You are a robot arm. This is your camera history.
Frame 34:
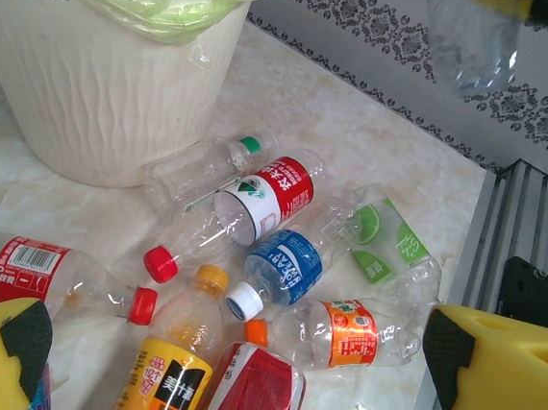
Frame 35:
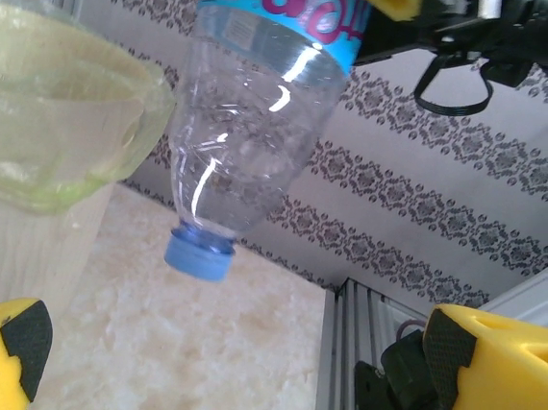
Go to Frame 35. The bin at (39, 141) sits 22.6 cm from the gripper's fingertips.
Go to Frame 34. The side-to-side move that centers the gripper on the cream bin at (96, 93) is 10.8 cm left.
